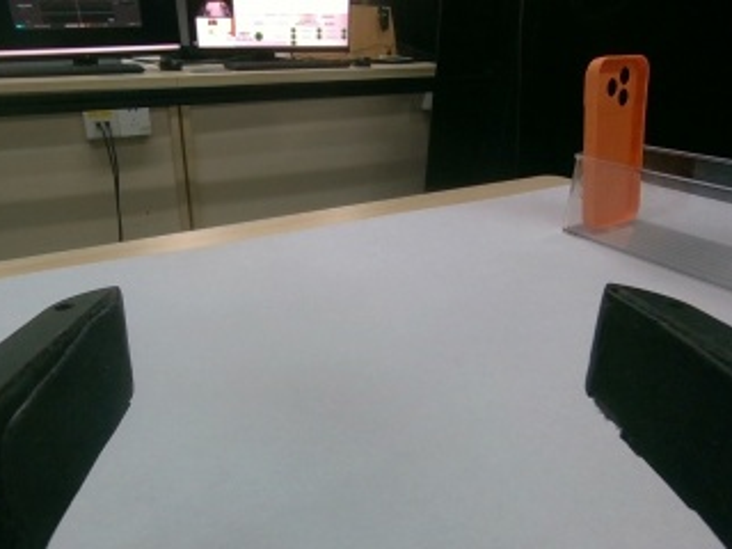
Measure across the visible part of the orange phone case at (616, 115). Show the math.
Actual span ≈ 14.5 cm
Edge pixels: (616, 56), (616, 225)
Span in pixels = 225 - 56 = 169 px
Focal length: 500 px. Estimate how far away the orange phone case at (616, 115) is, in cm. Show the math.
Distance = focal length × actual span / span in pixels = 500 × 14.5 / 169 = 42.9 cm
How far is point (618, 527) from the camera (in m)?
0.186
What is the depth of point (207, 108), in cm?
145.6
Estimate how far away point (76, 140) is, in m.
1.299
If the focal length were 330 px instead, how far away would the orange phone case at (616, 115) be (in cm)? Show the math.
Distance = focal length × actual span / span in pixels = 330 × 14.5 / 169 = 28.3 cm
